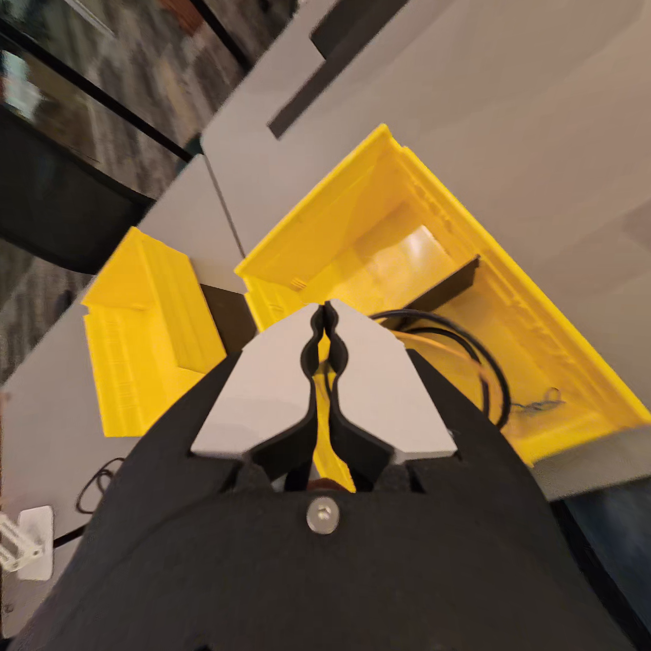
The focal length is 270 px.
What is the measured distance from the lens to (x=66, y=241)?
2.918ft

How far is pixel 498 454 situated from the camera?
0.063m

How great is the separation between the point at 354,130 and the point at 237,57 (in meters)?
1.782

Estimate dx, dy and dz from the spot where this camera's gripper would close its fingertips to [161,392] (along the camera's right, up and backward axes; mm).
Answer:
(-320, -142, -390)

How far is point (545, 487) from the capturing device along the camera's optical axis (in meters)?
0.240

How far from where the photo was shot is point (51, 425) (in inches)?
30.43

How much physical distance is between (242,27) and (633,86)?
229.0 cm

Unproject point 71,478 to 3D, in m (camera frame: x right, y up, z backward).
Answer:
(-0.634, -0.381, -0.680)

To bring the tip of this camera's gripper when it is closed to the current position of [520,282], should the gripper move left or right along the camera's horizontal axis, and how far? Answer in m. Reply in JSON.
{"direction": "right", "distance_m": 0.132}

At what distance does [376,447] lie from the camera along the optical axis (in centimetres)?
6.4

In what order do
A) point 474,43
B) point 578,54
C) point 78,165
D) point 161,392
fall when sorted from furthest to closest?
point 78,165 > point 161,392 > point 474,43 > point 578,54

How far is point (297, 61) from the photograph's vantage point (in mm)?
454

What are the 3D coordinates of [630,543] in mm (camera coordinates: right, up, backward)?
(263, -188, -236)

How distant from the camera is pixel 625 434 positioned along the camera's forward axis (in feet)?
0.723

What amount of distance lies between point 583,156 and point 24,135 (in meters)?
1.092

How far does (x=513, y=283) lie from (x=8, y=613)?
1.442 metres

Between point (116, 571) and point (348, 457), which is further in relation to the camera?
point (348, 457)

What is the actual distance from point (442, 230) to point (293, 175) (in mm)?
271

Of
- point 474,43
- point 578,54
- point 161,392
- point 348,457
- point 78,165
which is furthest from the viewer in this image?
point 78,165

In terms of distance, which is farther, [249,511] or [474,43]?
[474,43]

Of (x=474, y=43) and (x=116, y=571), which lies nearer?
(x=116, y=571)

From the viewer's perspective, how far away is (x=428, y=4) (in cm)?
35.1

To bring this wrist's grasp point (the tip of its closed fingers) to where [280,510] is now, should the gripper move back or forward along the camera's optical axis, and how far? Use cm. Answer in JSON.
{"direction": "back", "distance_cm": 9.3}

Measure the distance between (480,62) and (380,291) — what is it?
0.923 ft

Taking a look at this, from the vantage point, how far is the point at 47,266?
2.806 meters

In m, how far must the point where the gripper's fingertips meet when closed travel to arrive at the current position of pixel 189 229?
0.529

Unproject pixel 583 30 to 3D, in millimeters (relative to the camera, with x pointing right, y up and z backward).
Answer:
(252, 290, -268)
